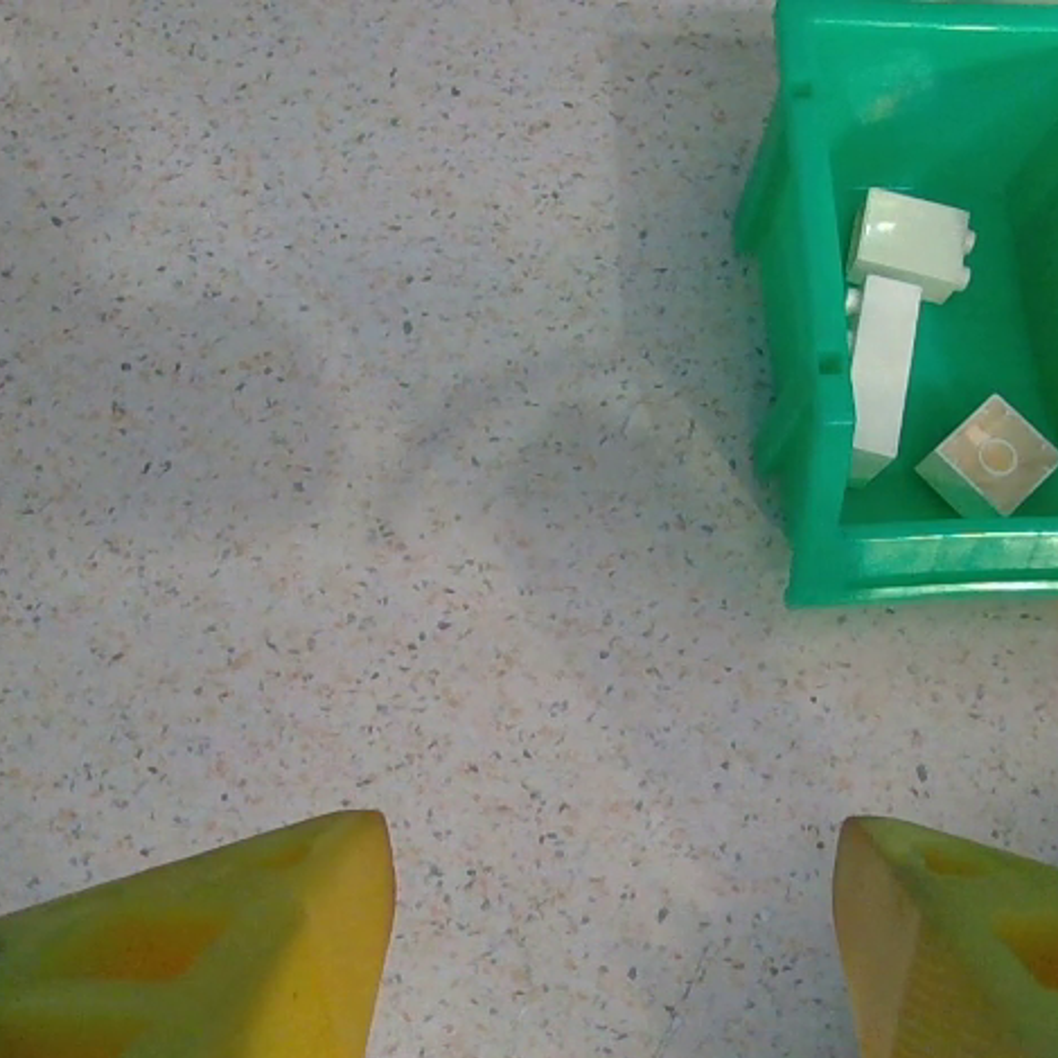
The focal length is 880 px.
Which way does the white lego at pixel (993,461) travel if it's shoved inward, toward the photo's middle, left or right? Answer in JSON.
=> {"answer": "left"}
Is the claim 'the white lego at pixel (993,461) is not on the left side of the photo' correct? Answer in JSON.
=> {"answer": "yes"}
